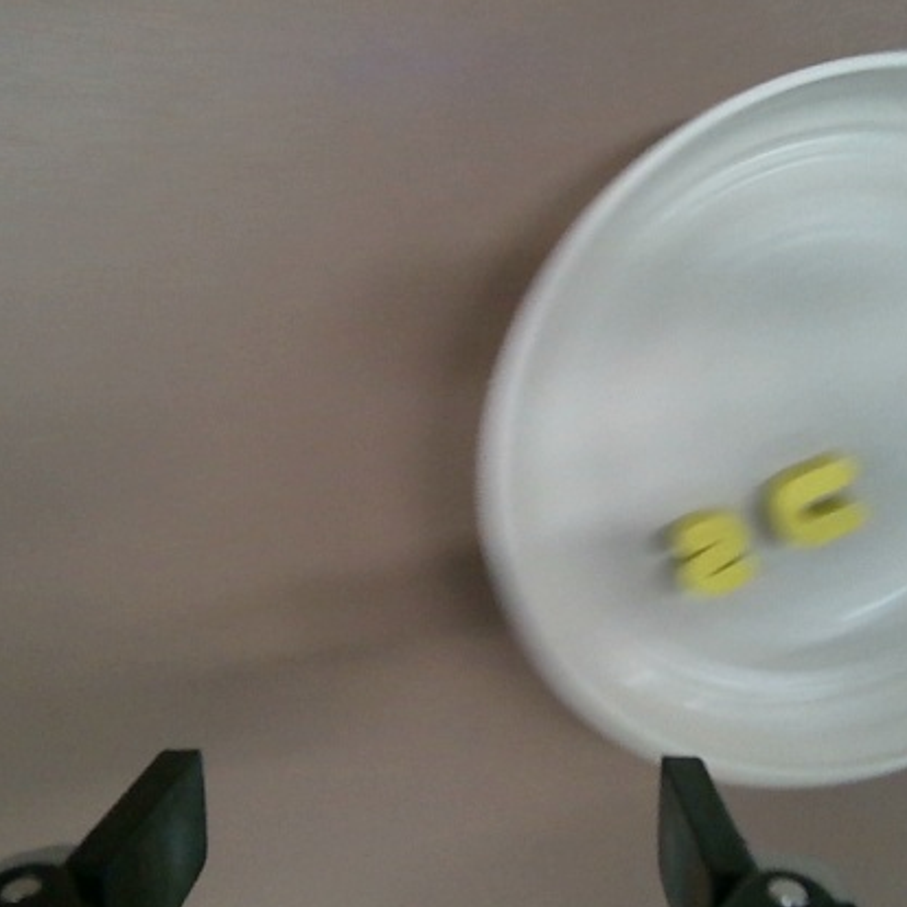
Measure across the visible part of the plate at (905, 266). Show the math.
Physical span: about 19.9 cm
Edges: (834, 64), (834, 781)
Apparent span = 781 - 64 = 717 px
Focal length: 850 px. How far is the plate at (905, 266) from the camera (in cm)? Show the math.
Distance = focal length * physical span / apparent span = 850 * 19.9 / 717 = 23.6 cm
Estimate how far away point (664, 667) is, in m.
0.256
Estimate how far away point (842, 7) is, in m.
0.211
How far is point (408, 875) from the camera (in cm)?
28.8
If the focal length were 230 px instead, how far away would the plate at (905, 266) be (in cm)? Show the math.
Distance = focal length * physical span / apparent span = 230 * 19.9 / 717 = 6.4 cm
